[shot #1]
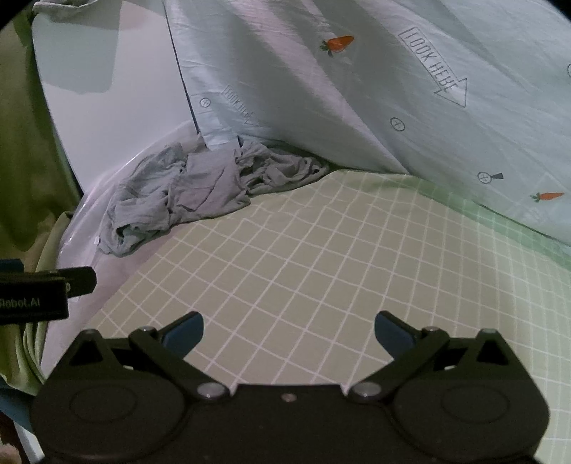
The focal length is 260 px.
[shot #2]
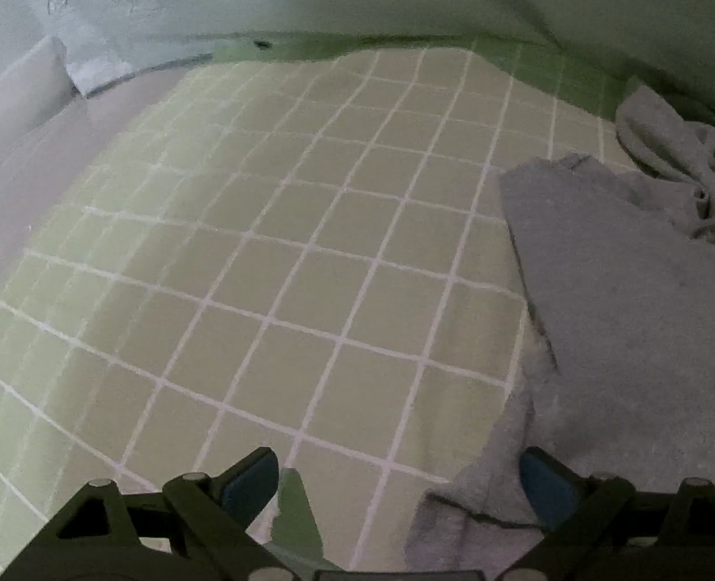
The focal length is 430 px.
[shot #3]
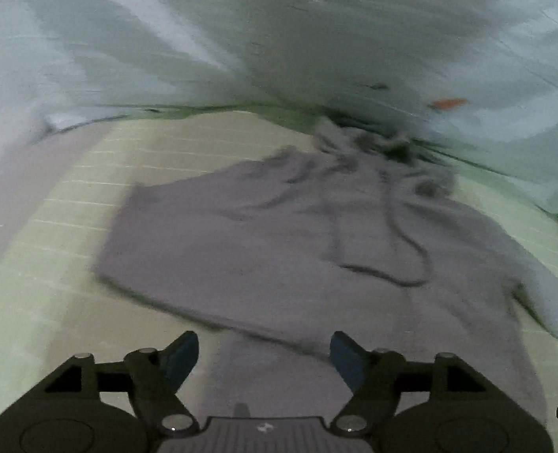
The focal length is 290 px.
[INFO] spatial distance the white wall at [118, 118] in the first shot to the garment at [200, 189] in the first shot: 0.294 m.
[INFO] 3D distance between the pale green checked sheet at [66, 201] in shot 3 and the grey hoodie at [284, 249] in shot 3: 0.346 m.
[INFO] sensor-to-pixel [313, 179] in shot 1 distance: 0.518 m.
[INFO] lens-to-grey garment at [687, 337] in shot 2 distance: 0.164 m.
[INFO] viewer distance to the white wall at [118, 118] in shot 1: 0.480 m.
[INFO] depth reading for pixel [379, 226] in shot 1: 0.418 m.
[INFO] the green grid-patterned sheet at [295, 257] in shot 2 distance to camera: 0.225 m.
